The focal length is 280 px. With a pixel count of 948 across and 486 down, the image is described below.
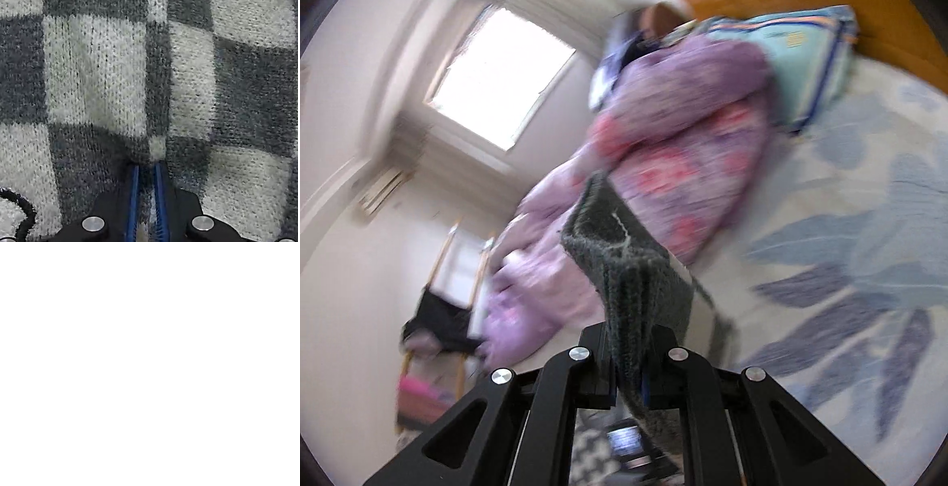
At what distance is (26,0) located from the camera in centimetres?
11.9

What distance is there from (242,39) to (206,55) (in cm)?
2.6

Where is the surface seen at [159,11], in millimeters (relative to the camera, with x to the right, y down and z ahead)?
(5, -54, 129)

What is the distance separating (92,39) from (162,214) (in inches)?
3.25

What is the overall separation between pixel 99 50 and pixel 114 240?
8.3 cm

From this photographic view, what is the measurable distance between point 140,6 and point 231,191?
103mm

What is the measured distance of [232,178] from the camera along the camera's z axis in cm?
13.7

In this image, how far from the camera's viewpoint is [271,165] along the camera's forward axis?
14.0cm

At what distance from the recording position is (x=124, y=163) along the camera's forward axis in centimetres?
12.4

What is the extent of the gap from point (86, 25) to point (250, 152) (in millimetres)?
104

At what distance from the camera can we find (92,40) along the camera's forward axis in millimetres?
123

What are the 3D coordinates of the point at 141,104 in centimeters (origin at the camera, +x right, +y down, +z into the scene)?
(-0.3, -0.7, 12.5)

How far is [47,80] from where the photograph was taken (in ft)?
0.40

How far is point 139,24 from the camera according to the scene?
127 millimetres

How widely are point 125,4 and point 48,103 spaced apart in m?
0.06

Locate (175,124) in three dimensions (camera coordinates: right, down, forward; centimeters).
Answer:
(1.2, 0.2, 13.0)

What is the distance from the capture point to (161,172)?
116 millimetres

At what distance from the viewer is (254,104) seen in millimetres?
140
